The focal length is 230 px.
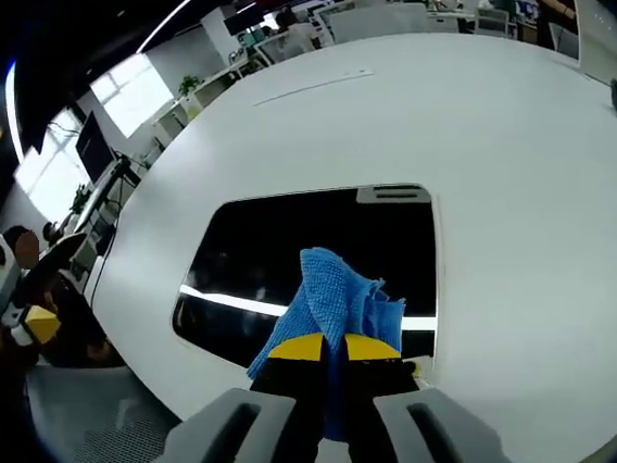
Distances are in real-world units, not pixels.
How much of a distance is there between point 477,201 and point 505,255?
51mm

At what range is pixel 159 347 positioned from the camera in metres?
0.183

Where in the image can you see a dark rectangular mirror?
(317, 225)

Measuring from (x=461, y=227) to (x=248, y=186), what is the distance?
234 millimetres

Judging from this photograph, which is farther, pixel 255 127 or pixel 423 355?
pixel 255 127

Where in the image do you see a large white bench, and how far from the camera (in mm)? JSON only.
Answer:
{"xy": [504, 152], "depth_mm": 154}

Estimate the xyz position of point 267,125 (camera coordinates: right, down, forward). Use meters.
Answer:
(-0.075, -0.191, 0.378)

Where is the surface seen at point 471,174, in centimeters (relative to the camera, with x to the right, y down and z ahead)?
(14.2, -5.0, 15.8)

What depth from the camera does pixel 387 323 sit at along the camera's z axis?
10.9 centimetres

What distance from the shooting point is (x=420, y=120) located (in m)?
0.228

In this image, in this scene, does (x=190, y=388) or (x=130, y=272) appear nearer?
(x=190, y=388)

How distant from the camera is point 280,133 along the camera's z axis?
1.093 feet

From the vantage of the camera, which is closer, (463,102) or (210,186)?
(463,102)

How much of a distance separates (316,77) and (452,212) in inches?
19.96

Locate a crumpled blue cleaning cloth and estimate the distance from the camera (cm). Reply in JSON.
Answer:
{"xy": [336, 296], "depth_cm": 11.0}

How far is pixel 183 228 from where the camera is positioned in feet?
0.938

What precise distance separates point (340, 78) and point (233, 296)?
469 millimetres

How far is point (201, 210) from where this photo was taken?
29.1 cm

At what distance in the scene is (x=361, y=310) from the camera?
10.6cm

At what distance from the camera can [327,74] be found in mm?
470
